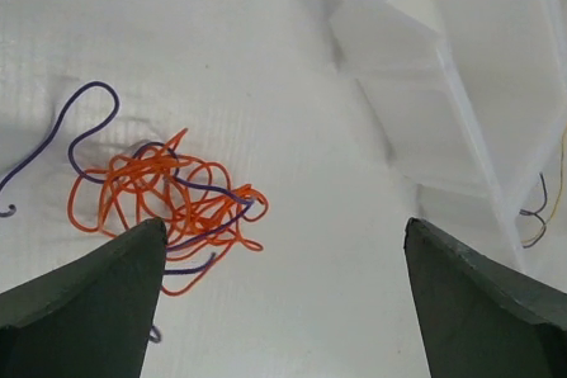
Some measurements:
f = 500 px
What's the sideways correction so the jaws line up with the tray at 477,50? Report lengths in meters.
I'd say 0.143 m right.

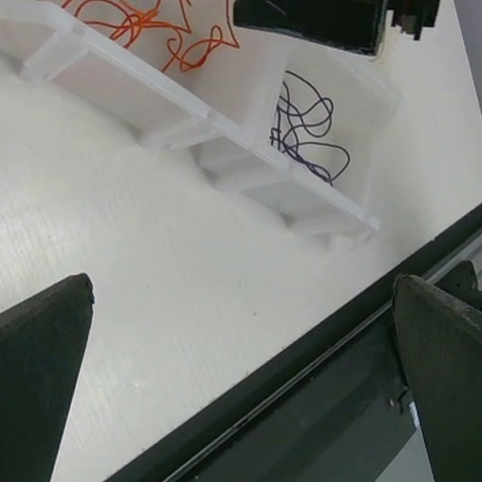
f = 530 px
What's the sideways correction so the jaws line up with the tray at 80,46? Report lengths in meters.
I'd say 0.084 m left.

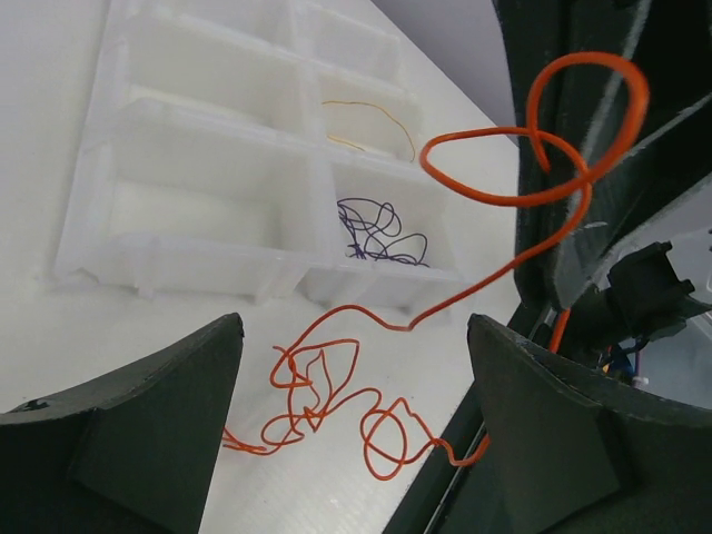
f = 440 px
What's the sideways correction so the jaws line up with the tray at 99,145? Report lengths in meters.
I'd say 0.193 m left.

